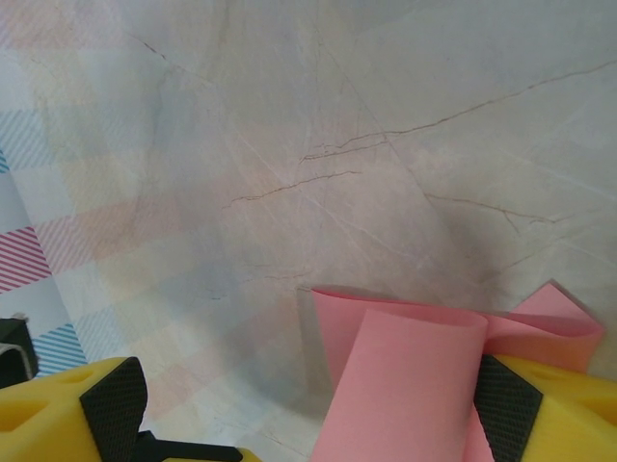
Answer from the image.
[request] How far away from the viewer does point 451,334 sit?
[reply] 9.0cm
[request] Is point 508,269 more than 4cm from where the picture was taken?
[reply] yes
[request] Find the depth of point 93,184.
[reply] 27.1cm
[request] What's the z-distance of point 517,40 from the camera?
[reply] 6.6cm
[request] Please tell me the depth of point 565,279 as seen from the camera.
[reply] 7.3cm
